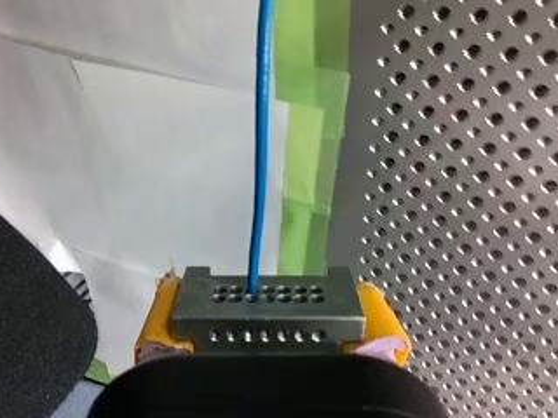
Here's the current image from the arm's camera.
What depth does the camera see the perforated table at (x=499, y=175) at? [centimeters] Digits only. 34.4
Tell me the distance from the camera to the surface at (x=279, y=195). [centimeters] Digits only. 42.1
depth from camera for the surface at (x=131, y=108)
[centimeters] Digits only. 43.8
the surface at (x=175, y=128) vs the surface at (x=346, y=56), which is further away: surface at (x=175, y=128)
